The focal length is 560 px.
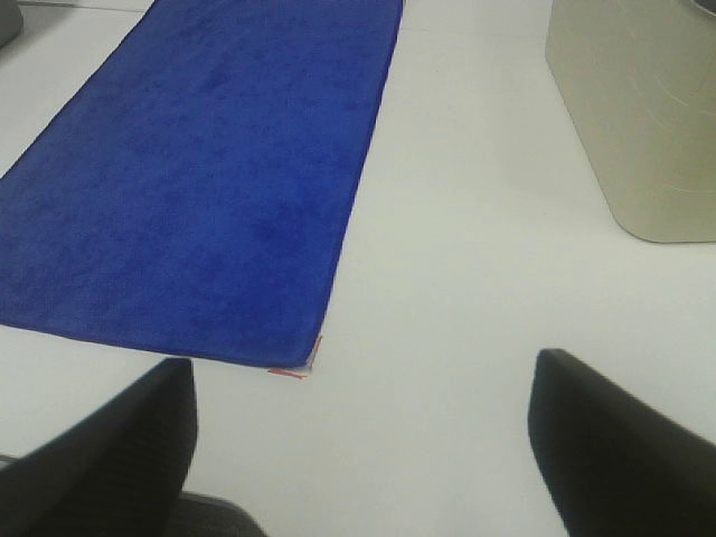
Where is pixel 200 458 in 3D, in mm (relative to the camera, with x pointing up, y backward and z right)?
(-115, -310, -87)

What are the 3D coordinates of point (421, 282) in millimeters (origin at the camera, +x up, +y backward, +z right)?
(-23, -385, 43)

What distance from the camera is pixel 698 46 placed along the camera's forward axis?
0.28 m

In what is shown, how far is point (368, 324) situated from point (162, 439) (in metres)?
0.27

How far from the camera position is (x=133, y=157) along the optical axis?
0.46 meters

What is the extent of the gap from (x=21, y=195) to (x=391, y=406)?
1.063 feet

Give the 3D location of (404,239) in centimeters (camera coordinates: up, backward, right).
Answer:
(0.7, -40.9, 3.4)

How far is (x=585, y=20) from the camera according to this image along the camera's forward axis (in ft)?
1.39

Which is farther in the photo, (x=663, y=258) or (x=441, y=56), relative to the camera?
(x=441, y=56)

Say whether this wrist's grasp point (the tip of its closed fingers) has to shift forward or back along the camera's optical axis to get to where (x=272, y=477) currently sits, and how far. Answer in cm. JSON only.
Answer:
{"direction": "forward", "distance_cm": 18.7}

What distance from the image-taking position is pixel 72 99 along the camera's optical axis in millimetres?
508

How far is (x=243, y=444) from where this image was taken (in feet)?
1.04

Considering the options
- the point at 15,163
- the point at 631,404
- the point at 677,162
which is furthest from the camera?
the point at 15,163

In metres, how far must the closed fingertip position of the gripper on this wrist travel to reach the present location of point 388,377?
0.23

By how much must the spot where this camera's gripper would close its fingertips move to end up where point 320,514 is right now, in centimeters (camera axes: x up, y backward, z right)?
(-10.8, -17.5, -2.0)

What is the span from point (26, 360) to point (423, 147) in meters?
0.33

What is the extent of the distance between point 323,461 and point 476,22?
1.546ft

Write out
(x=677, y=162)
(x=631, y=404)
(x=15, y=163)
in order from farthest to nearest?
(x=15, y=163) > (x=677, y=162) > (x=631, y=404)

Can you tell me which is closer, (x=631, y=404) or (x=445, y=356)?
(x=631, y=404)

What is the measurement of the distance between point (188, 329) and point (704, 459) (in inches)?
12.98

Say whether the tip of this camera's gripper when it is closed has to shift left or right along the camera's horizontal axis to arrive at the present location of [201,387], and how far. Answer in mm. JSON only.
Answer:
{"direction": "left", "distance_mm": 93}

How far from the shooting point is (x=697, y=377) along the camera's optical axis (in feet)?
1.13

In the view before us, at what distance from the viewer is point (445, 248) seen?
15.90 inches

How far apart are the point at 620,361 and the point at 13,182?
0.46 m

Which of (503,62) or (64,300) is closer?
(64,300)

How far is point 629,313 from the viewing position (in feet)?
1.22

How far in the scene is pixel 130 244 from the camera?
0.40 metres
